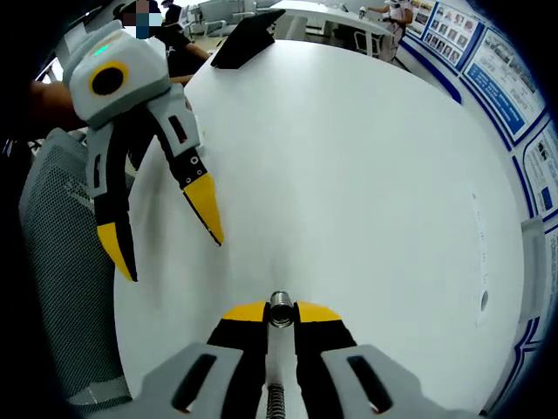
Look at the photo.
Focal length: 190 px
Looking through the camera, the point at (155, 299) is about 14.5cm away.
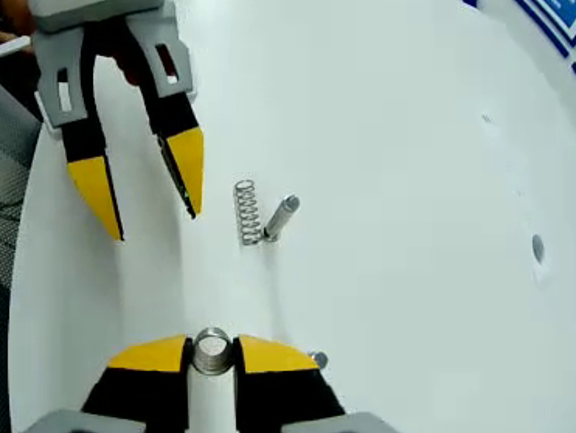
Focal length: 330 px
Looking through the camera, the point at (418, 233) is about 30.6cm away.
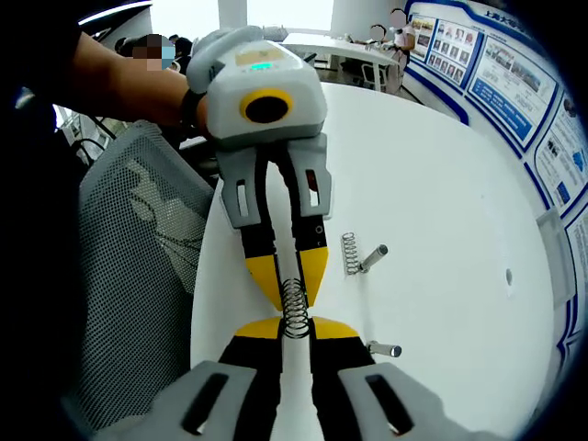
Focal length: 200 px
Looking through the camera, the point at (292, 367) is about 16.8cm away.
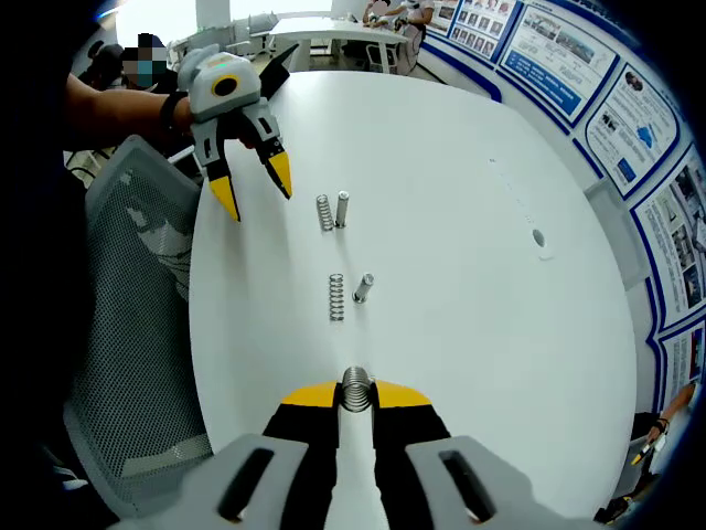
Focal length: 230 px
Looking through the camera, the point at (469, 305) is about 28.1cm away.
